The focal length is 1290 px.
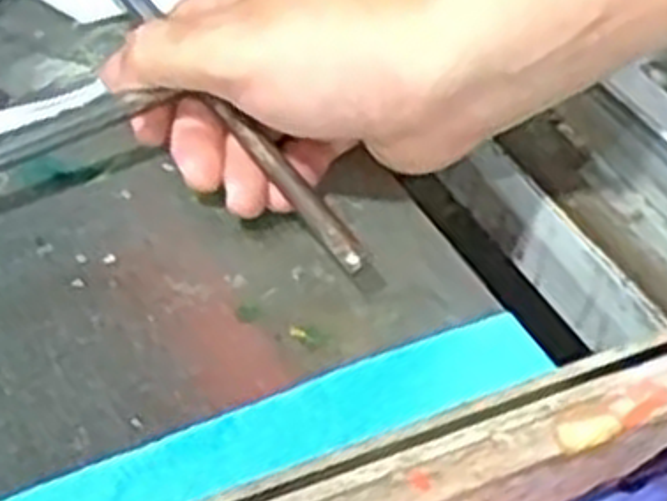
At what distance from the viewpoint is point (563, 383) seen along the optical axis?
0.356 metres

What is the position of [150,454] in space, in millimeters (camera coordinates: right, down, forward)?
(-51, 57, 356)

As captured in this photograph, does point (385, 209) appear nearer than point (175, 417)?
No

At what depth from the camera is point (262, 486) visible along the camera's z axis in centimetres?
32.0

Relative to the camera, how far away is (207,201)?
0.432m

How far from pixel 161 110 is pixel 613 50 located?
5.86 inches

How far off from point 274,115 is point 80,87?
0.098m

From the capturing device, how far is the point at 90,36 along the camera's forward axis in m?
0.504

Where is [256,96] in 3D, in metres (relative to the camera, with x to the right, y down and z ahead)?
(-0.024, -0.049, 0.408)

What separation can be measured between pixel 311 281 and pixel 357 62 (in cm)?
7.1

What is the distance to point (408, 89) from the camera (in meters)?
0.403

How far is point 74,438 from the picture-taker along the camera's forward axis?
0.359 metres

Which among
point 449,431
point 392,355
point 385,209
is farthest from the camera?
point 385,209

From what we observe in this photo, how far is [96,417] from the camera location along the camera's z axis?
1.198 feet

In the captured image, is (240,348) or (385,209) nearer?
(240,348)

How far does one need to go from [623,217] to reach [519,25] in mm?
89

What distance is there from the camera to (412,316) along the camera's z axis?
15.96 inches

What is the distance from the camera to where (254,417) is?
370mm

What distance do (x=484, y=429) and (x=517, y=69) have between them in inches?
4.67

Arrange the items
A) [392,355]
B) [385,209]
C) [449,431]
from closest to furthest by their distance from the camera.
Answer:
[449,431] → [392,355] → [385,209]

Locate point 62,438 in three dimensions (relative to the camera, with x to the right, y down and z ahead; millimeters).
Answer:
(-76, 53, 359)

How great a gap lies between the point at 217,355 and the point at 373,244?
0.070m

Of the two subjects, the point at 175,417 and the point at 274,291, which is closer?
the point at 175,417
